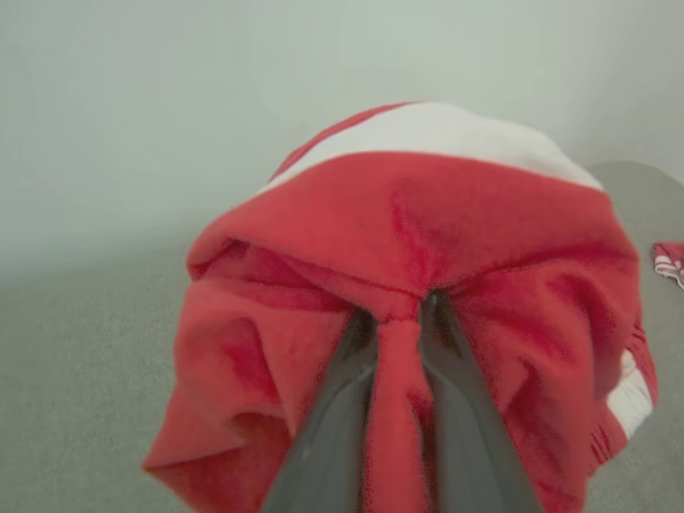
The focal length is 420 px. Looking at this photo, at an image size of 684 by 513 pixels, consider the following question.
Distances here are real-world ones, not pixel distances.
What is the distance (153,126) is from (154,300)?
0.617 feet

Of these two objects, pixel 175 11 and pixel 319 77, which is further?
pixel 319 77

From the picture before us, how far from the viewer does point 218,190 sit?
0.53 m

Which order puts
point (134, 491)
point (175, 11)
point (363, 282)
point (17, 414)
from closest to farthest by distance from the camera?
1. point (363, 282)
2. point (134, 491)
3. point (17, 414)
4. point (175, 11)

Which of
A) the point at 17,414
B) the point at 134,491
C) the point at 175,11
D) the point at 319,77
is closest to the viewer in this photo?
the point at 134,491

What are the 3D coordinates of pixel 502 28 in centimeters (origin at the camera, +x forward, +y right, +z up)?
(50.1, 19.4, 27.7)

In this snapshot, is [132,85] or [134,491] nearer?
[134,491]

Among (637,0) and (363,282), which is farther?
(637,0)

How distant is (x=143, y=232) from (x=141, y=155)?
0.345 ft

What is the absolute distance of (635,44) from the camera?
57.9cm

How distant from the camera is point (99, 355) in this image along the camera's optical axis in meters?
0.33

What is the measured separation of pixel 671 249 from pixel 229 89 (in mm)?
494

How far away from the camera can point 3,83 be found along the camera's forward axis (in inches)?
15.07

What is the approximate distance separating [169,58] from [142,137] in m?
0.09

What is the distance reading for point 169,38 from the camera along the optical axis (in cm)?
40.2

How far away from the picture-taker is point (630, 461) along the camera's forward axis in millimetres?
276

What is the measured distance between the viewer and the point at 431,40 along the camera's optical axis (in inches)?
19.14

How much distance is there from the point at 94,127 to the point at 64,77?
4.9cm

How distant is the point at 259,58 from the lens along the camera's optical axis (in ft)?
1.44

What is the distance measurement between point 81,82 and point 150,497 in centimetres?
35.4

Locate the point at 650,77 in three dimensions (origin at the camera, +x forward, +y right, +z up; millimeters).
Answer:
(636, 501, 295)

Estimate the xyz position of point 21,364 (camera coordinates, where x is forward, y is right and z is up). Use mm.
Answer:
(328, -238, -81)

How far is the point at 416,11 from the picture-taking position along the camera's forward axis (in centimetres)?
45.7
